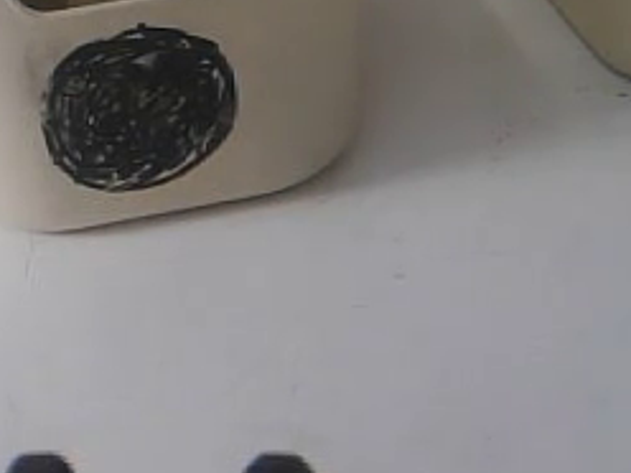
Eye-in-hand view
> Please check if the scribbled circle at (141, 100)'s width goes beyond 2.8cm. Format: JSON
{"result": true}
